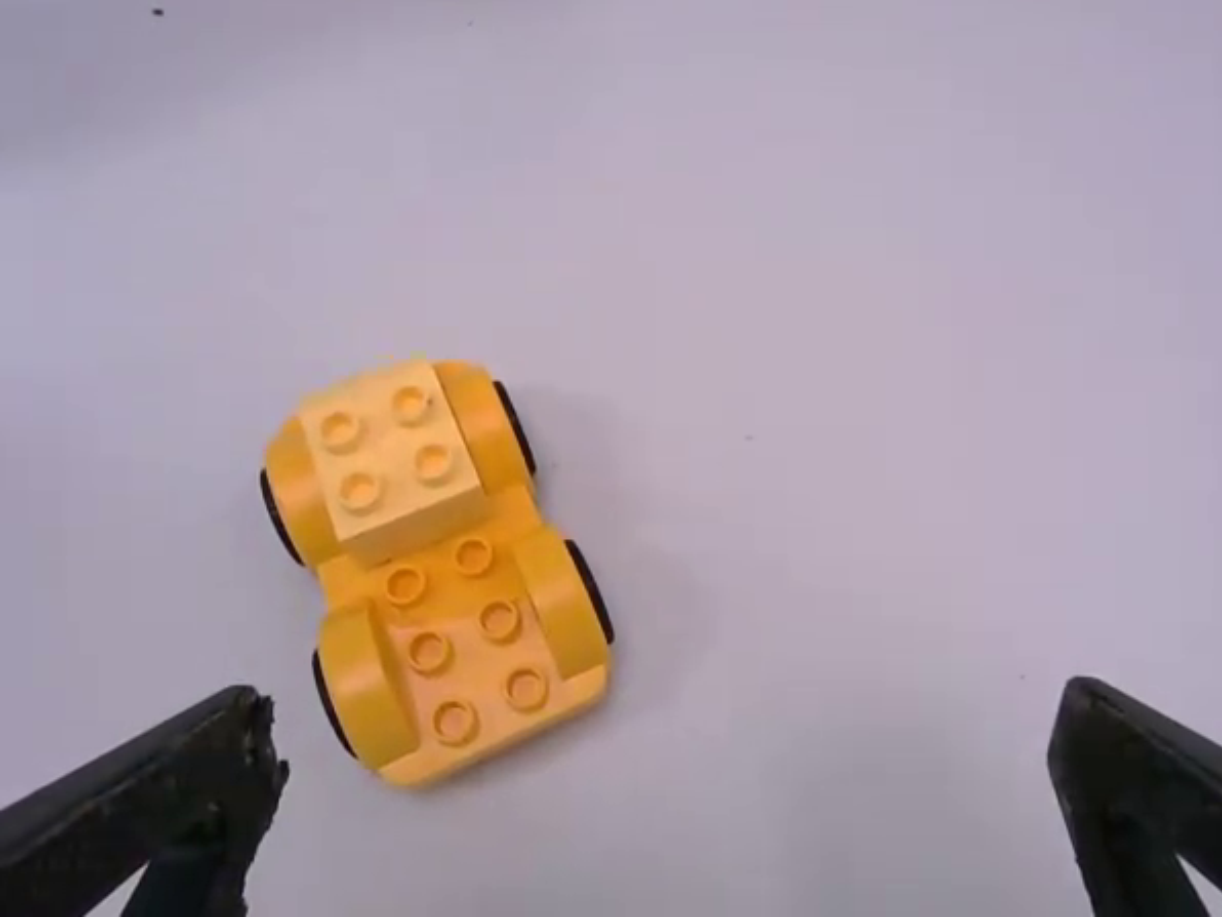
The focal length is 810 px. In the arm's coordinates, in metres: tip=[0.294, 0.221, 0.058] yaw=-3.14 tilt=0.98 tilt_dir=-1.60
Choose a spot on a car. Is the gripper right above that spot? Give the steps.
Car: at (470, 667)
Where the gripper would land: (646, 809)
Error right in the picture ~ -0.038 m
Error up in the picture ~ 0.025 m
Picture right, in the arm's axes = (cos(yaw), sin(yaw)) = (cos(-3.14), sin(-3.14)) = (-1.000, -0.002)
Picture up, in the arm's axes = (-sin(yaw), cos(yaw)) = (0.002, -1.000)
Move = error right * picture right + error up * picture up = -0.038 * (-1.000, -0.002) + 0.025 * (0.002, -1.000) = (0.038, -0.025) m
Target = tip + move = (0.294, 0.221) + (0.038, -0.025) = (0.332, 0.196) m
Distance to move = sqrt(0.038**2 + (-0.025)**2) = 0.045 m
Lined up (within 0.02 m)? 0.045 >= 0.02, so no
